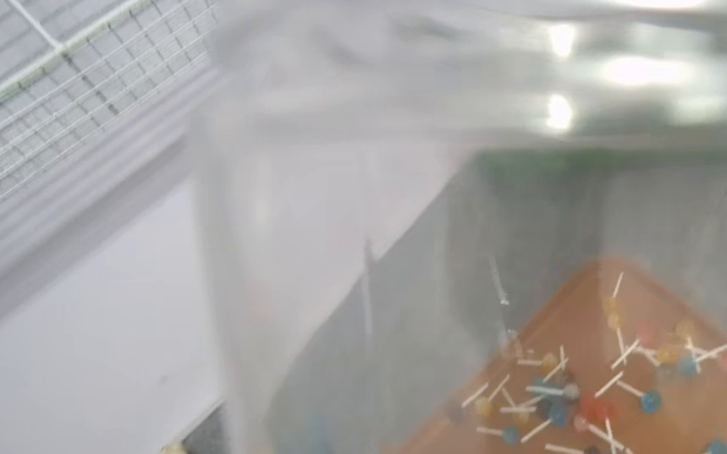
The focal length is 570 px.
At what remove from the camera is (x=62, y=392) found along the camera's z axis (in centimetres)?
61.1

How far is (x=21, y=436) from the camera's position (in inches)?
23.95

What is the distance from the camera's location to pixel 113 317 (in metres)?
0.61

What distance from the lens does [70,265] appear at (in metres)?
0.59

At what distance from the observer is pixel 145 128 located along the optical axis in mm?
582

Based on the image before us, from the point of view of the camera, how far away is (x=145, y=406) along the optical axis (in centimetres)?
64.1

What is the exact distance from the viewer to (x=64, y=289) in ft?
1.94

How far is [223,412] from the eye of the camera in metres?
0.62

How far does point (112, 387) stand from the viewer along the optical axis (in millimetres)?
625
